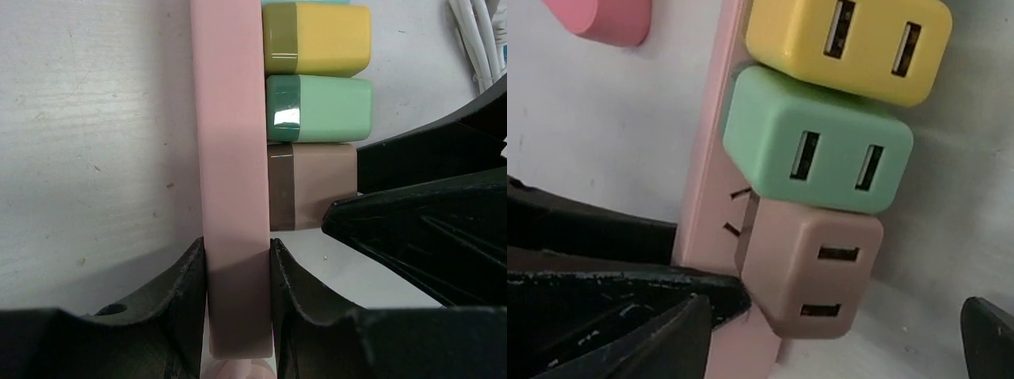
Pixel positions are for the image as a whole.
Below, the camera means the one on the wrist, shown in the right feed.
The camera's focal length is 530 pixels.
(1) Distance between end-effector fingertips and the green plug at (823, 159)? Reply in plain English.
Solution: Around 0.045 meters, I'd say.
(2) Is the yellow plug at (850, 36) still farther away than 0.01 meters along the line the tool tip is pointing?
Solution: yes
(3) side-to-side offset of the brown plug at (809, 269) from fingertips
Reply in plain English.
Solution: Approximately 0.007 meters left.
